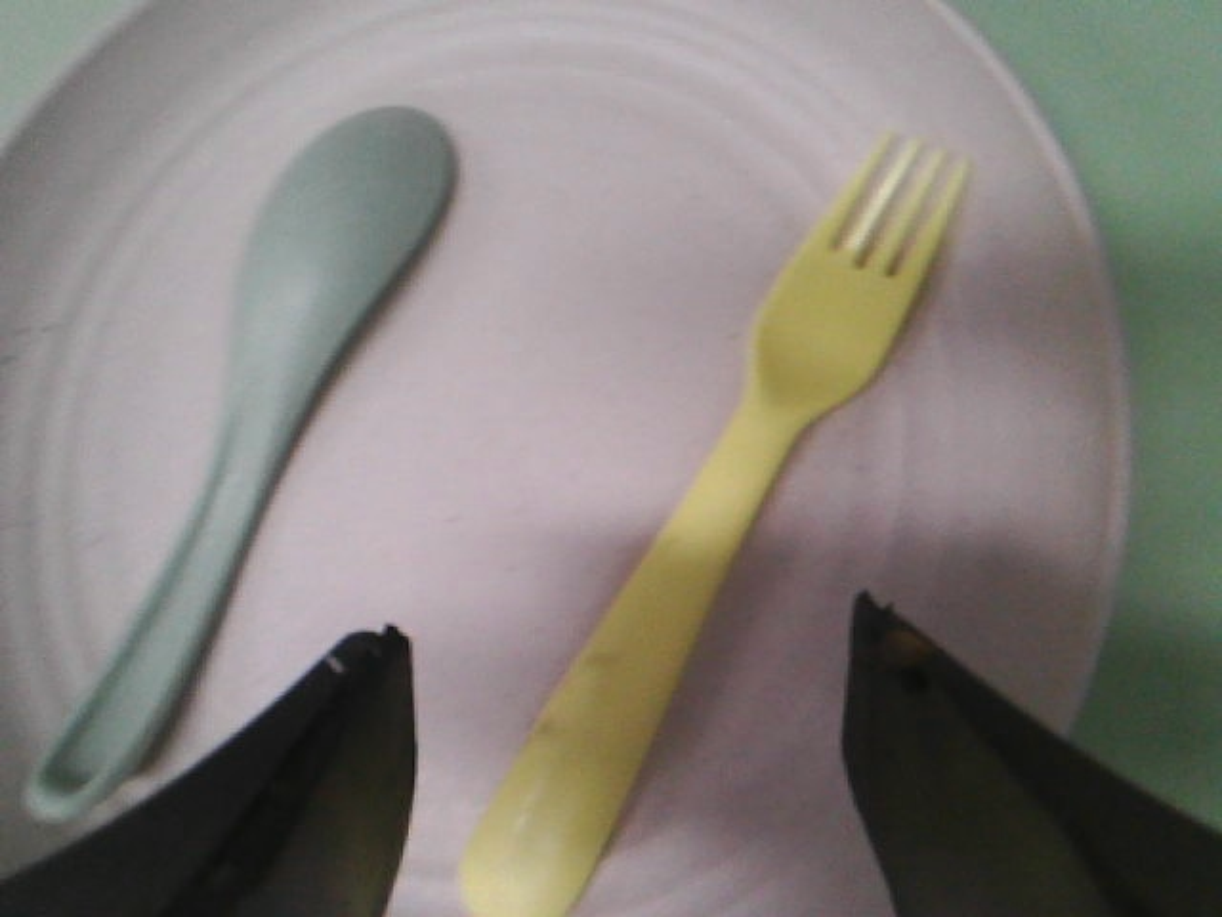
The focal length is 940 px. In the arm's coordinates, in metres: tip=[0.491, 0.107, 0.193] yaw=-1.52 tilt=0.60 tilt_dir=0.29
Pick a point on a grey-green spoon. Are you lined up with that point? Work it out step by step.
Grey-green spoon: at (354, 209)
Going straight down, the gripper lands at: (675, 680)
Gap right in the picture ~ -0.061 m
Gap up in the picture ~ 0.093 m
Picture right, in the arm's axes = (cos(yaw), sin(yaw)) = (cos(-1.52), sin(-1.52)) = (0.051, -0.999)
Picture up, in the arm's axes = (-sin(yaw), cos(yaw)) = (0.999, 0.051)
Move = gap right * picture right + gap up * picture up = -0.061 * (0.051, -0.999) + 0.093 * (0.999, 0.051) = (0.090, 0.066) m
Goal = tip + move = (0.491, 0.107) + (0.090, 0.066) = (0.581, 0.173) m
Length of the move = sqrt(0.090**2 + 0.066**2) = 0.112 m
Lined up (within 0.02 m)? 0.112 >= 0.02, so no
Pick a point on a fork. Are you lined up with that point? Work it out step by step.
Fork: at (829, 323)
Going straight down, the gripper lands at: (675, 680)
Gap right in the picture ~ 0.031 m
Gap up in the picture ~ 0.064 m
Picture right, in the arm's axes = (cos(yaw), sin(yaw)) = (cos(-1.52), sin(-1.52)) = (0.051, -0.999)
Picture up, in the arm's axes = (-sin(yaw), cos(yaw)) = (0.999, 0.051)
Move = gap right * picture right + gap up * picture up = 0.031 * (0.051, -0.999) + 0.064 * (0.999, 0.051) = (0.066, -0.028) m
Goal = tip + move = (0.491, 0.107) + (0.066, -0.028) = (0.557, 0.079) m
Length of the move = sqrt(0.066**2 + (-0.028)**2) = 0.072 m
Lined up (within 0.02 m)? 0.072 >= 0.02, so no
